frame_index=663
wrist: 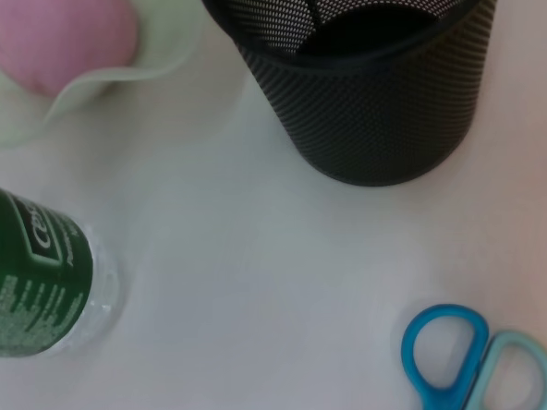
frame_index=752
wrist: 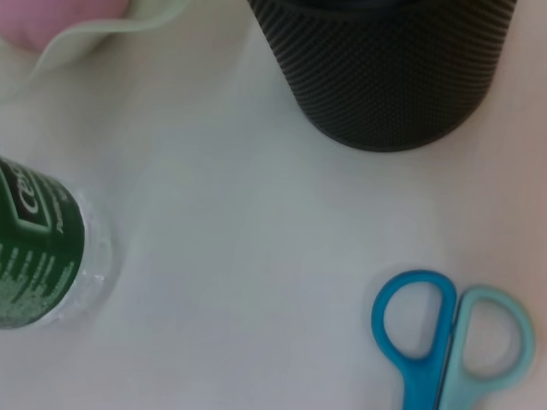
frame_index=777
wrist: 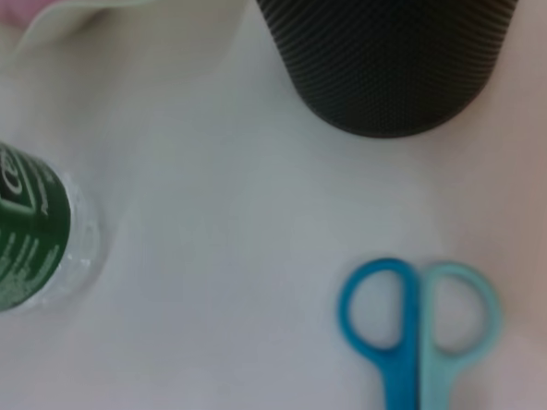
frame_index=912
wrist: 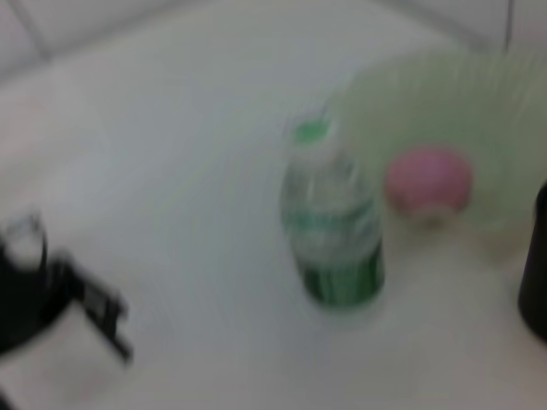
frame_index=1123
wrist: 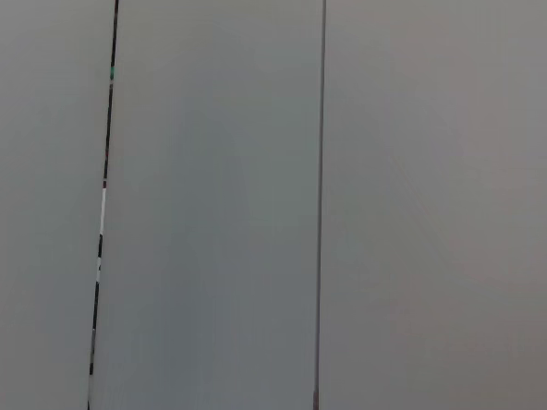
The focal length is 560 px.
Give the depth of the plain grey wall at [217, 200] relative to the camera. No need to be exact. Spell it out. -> fifty-nine centimetres
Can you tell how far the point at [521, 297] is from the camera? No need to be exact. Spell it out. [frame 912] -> thirty-seven centimetres
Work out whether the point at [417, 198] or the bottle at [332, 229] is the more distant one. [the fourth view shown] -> the point at [417, 198]
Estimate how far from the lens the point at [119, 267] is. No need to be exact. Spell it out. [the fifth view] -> seventy-three centimetres
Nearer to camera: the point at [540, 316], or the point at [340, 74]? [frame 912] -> the point at [540, 316]
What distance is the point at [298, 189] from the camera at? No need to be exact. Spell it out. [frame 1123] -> fifty centimetres
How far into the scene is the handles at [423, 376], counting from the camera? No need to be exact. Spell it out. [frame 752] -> nineteen centimetres
